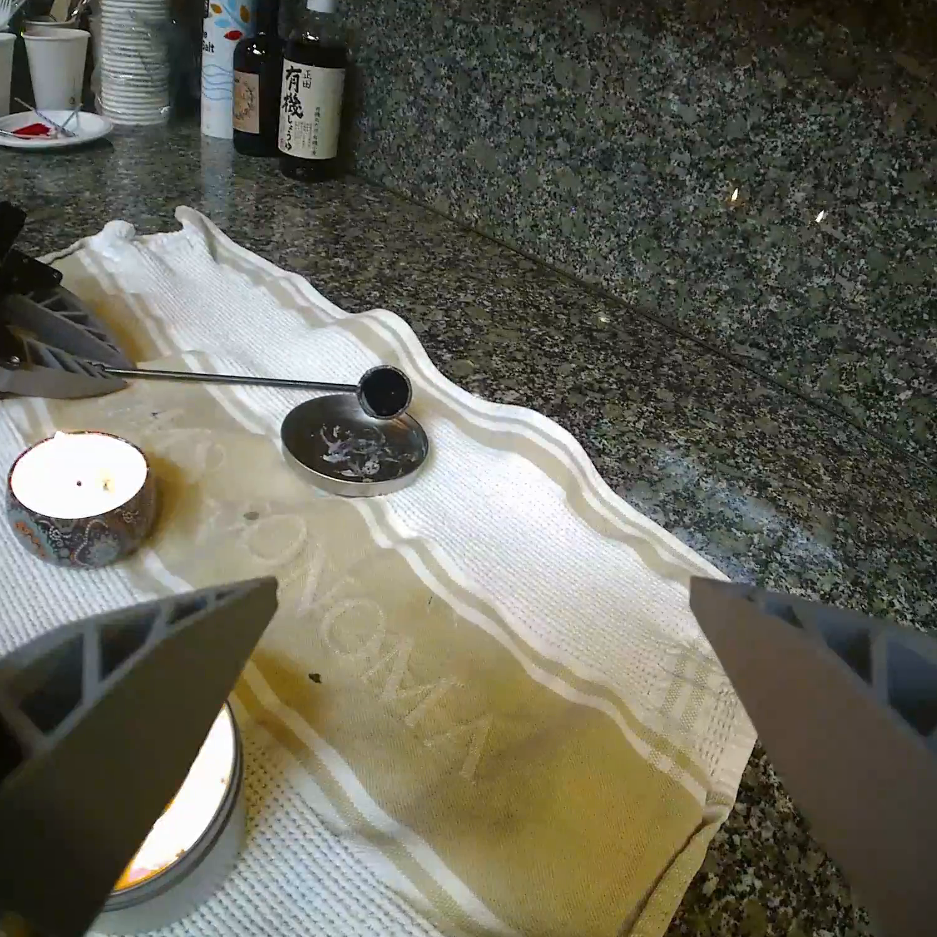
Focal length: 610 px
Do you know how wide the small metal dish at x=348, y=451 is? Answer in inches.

3.3 inches

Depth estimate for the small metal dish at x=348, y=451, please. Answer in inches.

13.5 inches

